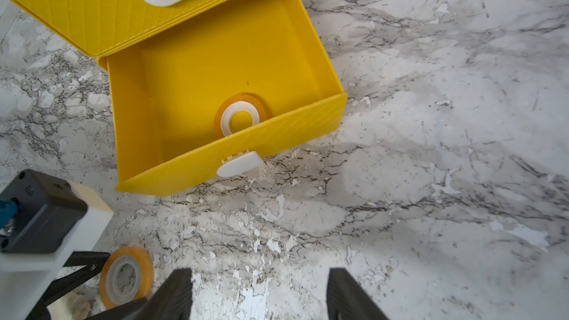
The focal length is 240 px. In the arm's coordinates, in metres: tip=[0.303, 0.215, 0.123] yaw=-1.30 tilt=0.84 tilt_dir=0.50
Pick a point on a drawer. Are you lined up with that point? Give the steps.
Drawer: at (249, 47)
Going straight down, the gripper lands at: (287, 262)
Gap right in the picture ≈ -0.031 m
Gap up in the picture ≈ 0.201 m
Picture right, in the arm's axes = (cos(yaw), sin(yaw)) = (cos(-1.30), sin(-1.30)) = (0.267, -0.964)
Picture up, in the arm's axes = (-sin(yaw), cos(yaw)) = (0.964, 0.267)
Move = gap right * picture right + gap up * picture up = -0.031 * (0.267, -0.964) + 0.201 * (0.964, 0.267) = (0.185, 0.084) m
Target = tip + move = (0.303, 0.215) + (0.185, 0.084) = (0.488, 0.299) m
Distance to move = sqrt(0.185^2 + 0.084^2) = 0.203 m
Lined up (within 0.02 m)? 0.203 >= 0.02, so no
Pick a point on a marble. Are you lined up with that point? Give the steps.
Marble: at (443, 197)
Going straight down, the gripper lands at: (287, 262)
Gap right in the picture ≈ 0.122 m
Gap up in the picture ≈ 0.046 m
Picture right, in the arm's axes = (cos(yaw), sin(yaw)) = (cos(-1.30), sin(-1.30)) = (0.267, -0.964)
Picture up, in the arm's axes = (-sin(yaw), cos(yaw)) = (0.964, 0.267)
Move = gap right * picture right + gap up * picture up = 0.122 * (0.267, -0.964) + 0.046 * (0.964, 0.267) = (0.077, -0.105) m
Target = tip + move = (0.303, 0.215) + (0.077, -0.105) = (0.380, 0.110) m
Distance to move = sqrt(0.077^2 + (-0.105)^2) = 0.130 m
Lined up (within 0.02 m)? 0.130 >= 0.02, so no
